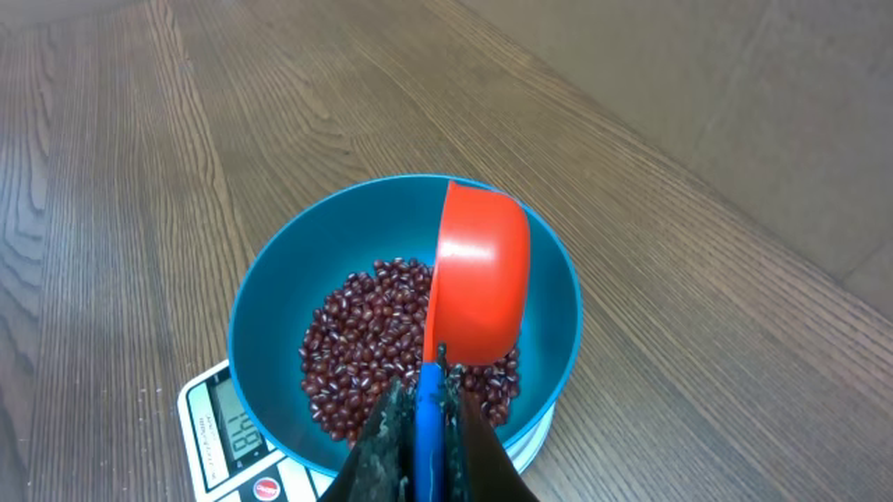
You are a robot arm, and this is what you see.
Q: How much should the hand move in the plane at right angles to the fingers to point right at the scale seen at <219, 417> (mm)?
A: Just 136 mm left and 135 mm down.
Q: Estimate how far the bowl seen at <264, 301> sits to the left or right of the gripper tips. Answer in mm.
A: I'd say 95 mm left.
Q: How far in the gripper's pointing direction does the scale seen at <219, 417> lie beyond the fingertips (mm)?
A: Around 132 mm to go.
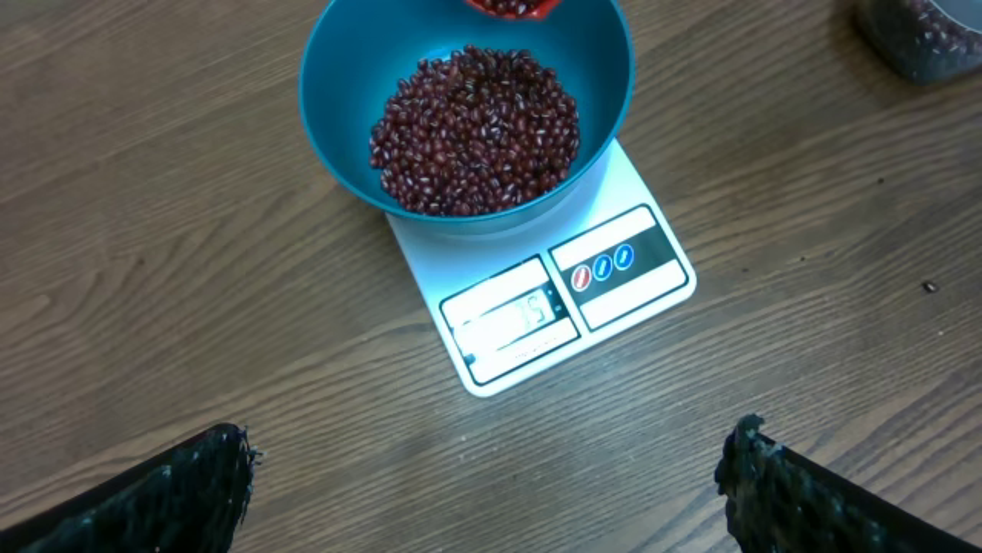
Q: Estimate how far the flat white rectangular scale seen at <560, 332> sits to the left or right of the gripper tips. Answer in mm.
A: I'd say 40 mm right.
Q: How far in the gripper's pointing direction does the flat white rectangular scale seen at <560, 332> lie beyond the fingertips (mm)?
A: Around 178 mm to go.
